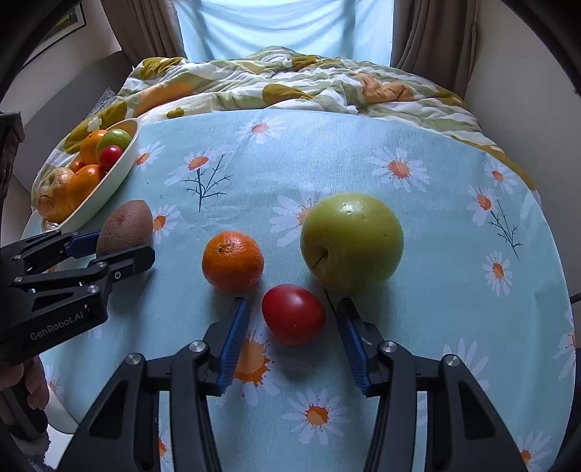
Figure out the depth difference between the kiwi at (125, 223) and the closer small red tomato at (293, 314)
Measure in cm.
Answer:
Approx. 2.5 centimeters.
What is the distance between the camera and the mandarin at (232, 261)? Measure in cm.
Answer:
Approx. 11.2 centimeters.
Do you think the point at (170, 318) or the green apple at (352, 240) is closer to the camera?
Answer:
The green apple at (352, 240).
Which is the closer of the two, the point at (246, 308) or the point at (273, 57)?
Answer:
The point at (246, 308).
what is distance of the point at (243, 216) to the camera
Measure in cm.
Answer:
Approx. 16.0 centimeters.
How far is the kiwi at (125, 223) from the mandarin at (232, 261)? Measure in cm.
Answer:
Approx. 9.3 centimeters.
